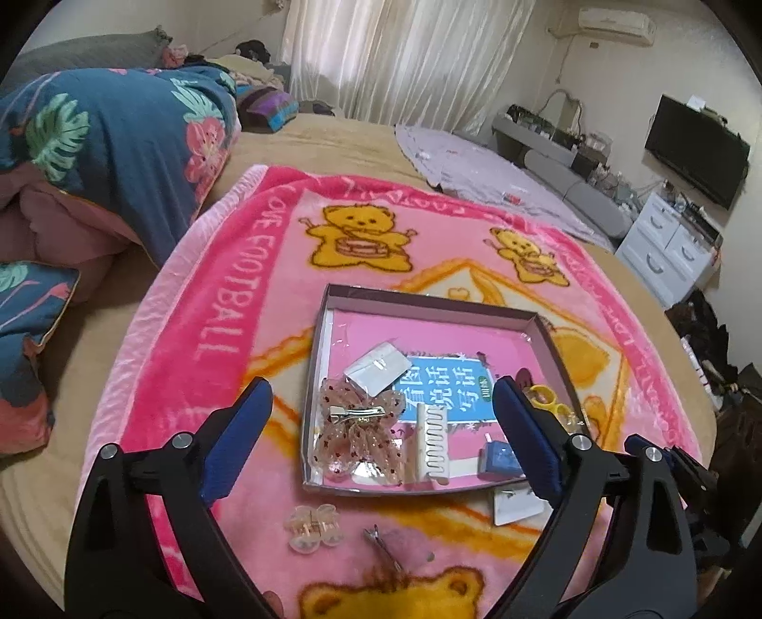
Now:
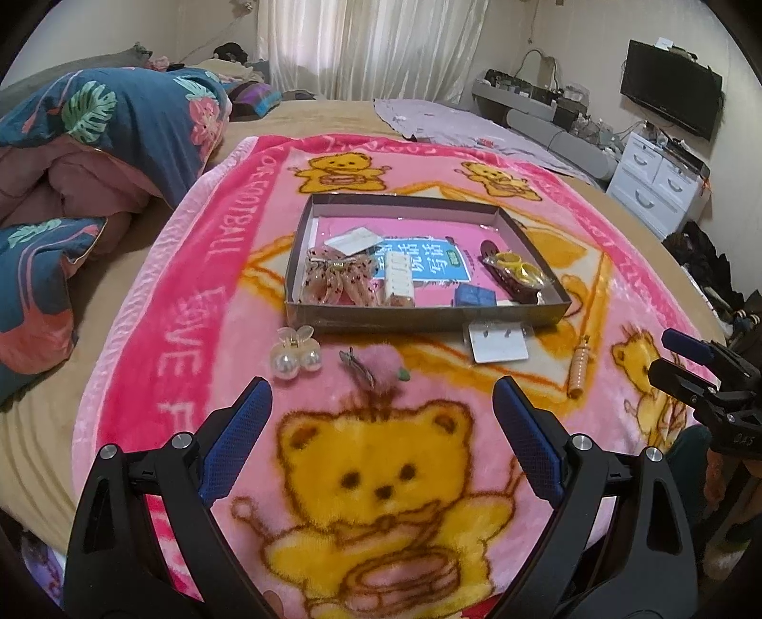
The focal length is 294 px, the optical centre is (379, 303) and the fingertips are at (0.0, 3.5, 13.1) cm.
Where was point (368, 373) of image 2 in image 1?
[396, 562]
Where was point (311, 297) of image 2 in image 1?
[330, 459]
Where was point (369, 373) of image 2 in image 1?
[398, 563]
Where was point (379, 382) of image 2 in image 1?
[406, 570]
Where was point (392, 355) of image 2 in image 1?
[417, 536]
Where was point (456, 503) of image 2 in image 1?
out of view
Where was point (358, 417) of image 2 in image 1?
[380, 590]
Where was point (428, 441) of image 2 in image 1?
[442, 602]
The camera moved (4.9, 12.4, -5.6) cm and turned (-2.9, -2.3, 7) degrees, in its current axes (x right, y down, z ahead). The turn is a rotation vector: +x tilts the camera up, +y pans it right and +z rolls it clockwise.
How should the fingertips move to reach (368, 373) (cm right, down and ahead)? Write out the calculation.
Match in image 1: (396, 562)
Lens distortion: too large to triangulate
Depth ≈ 21.3 cm
Right of the camera = (x - centre x) * depth / focal length = (368 - 379) * 21.3 / 294 = -0.8 cm
Down from the camera = (y - centre y) * depth / focal length = (373 - 303) * 21.3 / 294 = 5.1 cm
Offset = (right, down, depth) - fingertips = (-0.8, 5.1, 21.3) - (0.0, 3.5, 13.1) = (-0.8, 1.6, 8.2) cm
Between the fingers? no
